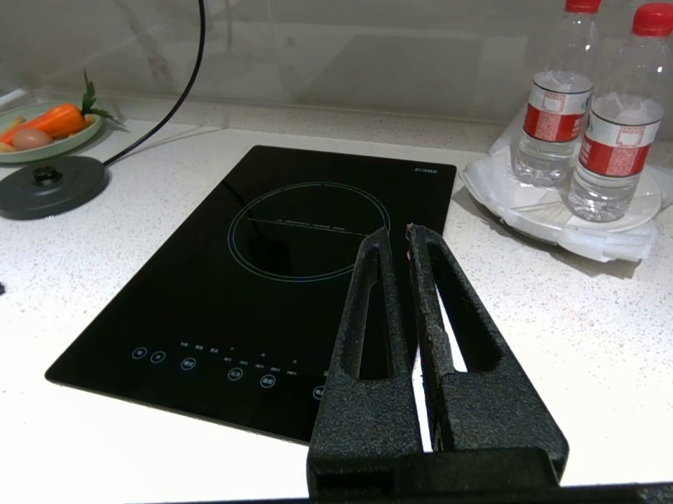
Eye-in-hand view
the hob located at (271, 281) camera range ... 477 millimeters
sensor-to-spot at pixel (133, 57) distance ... 762 millimeters
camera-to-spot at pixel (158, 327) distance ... 441 millimeters
